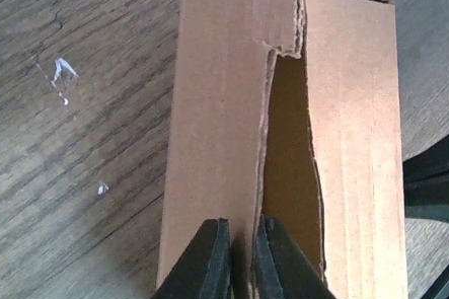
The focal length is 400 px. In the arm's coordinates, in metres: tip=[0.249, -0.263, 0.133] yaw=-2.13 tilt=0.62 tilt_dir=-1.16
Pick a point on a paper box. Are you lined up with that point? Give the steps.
Paper box: at (346, 114)
Where the gripper would land if lowered vertically: (241, 241)
Error right in the picture ≈ 0.053 m
Error up in the picture ≈ 0.031 m
Picture right, in the arm's axes = (cos(yaw), sin(yaw)) = (cos(-2.13), sin(-2.13)) = (-0.531, -0.848)
Picture up, in the arm's axes = (-sin(yaw), cos(yaw)) = (0.848, -0.531)
Move = error right × picture right + error up × picture up = 0.053 × (-0.531, -0.848) + 0.031 × (0.848, -0.531) = (-0.002, -0.061) m
New position = tip + move = (0.249, -0.263) + (-0.002, -0.061) = (0.247, -0.324) m
Length of the move = √((-0.002)² + (-0.061)²) = 0.061 m
Lined up (within 0.02 m)? 0.061 ≥ 0.02, so no
